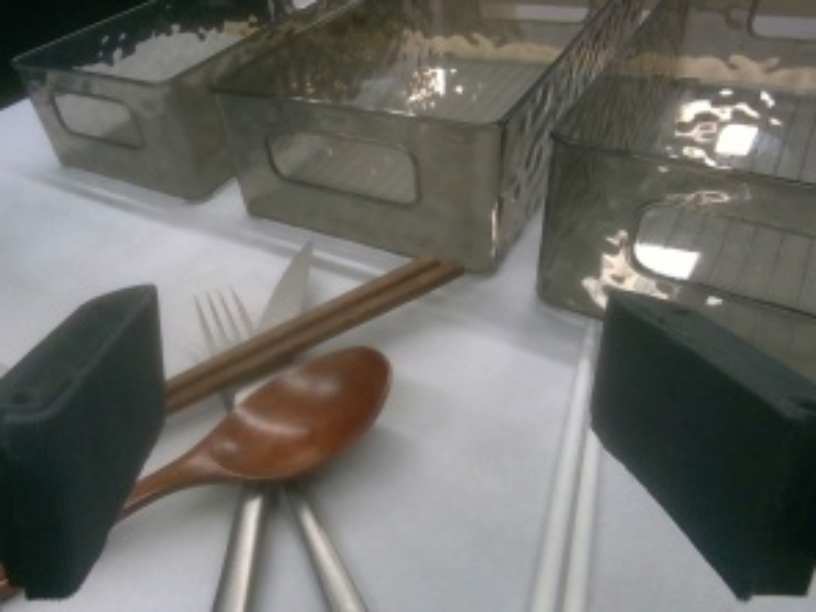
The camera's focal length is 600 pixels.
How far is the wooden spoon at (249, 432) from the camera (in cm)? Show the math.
Actual size ≈ 2.7 cm
Endpoints: (237, 407), (273, 479)
Size in pixels = sqrt((273 - 237)^2 + (479 - 407)^2) = 80 px
Depth = focal length * actual size / size in pixels = 600 * 2.7 / 80 = 20.2 cm
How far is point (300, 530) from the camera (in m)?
0.19
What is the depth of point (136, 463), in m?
0.08
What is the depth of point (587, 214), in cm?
21.6
